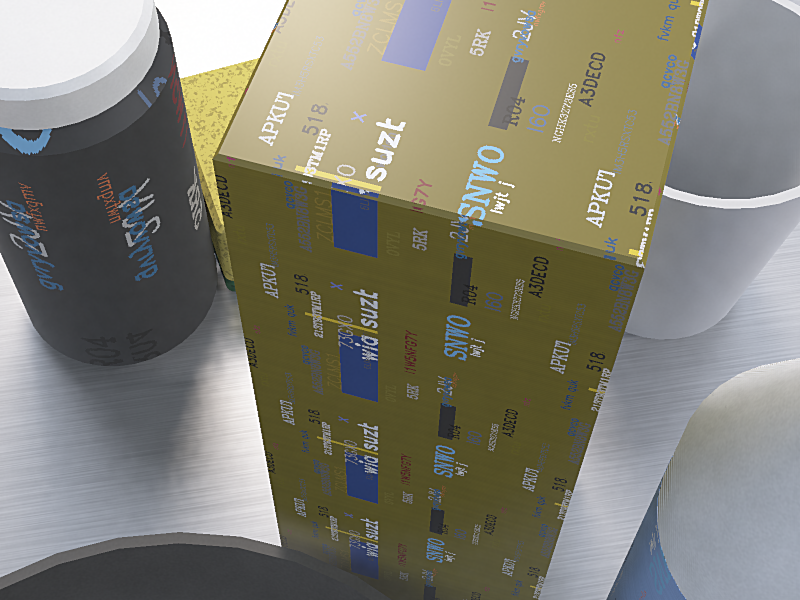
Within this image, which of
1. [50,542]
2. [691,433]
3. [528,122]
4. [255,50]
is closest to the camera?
[528,122]

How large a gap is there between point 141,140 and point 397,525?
0.387 ft

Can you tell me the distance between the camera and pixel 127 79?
322mm

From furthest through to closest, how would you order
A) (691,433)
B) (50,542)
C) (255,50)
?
(255,50)
(50,542)
(691,433)

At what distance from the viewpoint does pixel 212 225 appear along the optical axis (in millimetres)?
418

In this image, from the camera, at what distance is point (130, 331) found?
0.40 metres

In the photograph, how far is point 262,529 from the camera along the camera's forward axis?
0.40 meters

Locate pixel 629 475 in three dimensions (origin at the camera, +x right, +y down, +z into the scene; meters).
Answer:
(0.071, 0.054, 0.408)

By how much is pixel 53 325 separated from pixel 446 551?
15.6cm

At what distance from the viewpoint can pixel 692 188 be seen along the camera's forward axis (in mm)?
450

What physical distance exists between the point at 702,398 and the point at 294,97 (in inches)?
9.85

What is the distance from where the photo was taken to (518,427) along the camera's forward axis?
24.8 cm

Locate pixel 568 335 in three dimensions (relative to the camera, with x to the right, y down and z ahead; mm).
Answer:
(27, 6, 215)

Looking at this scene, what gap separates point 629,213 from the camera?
197 millimetres

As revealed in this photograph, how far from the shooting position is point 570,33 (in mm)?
215

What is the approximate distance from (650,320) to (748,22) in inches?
3.79

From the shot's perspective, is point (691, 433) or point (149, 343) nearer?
point (691, 433)

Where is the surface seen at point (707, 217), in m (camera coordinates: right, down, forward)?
(0.082, -0.022, 0.353)

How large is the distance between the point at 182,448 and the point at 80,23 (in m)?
0.14

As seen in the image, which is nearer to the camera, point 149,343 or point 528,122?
point 528,122

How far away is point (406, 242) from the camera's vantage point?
8.10 inches

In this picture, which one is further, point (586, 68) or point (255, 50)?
point (255, 50)

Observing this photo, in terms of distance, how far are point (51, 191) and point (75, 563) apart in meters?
0.10
